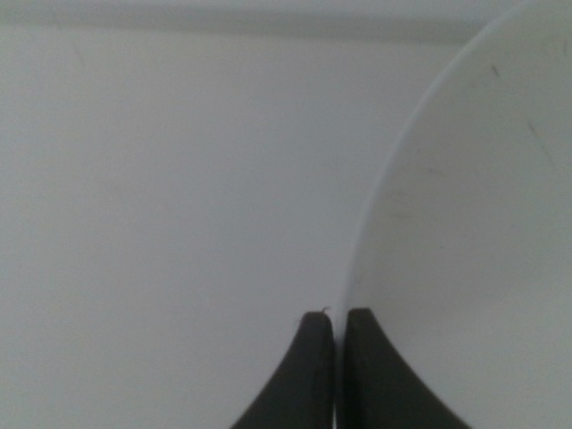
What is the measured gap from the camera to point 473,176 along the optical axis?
0.142m

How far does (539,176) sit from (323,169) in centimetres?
9.6

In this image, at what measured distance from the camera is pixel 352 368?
0.315 feet

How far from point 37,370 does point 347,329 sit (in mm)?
148

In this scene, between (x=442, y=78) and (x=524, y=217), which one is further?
(x=442, y=78)

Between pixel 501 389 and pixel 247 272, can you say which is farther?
pixel 247 272

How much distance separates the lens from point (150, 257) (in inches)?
8.39

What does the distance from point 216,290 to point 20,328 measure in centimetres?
7.2

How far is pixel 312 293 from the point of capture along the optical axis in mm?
219

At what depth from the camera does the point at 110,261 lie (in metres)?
0.212

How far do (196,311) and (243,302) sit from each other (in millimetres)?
19

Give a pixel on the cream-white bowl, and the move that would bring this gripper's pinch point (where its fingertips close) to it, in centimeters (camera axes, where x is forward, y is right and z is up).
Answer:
(535,227), offset (2.5, 5.6, 2.8)

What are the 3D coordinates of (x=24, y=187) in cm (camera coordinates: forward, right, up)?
(21.0, -9.8, 1.0)

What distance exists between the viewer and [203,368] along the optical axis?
21.2 centimetres

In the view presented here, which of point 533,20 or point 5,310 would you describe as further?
point 5,310

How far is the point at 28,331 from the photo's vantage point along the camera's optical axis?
0.679 ft

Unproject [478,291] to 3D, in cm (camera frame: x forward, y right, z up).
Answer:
(14.5, 5.3, -2.1)

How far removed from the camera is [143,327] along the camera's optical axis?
0.693ft
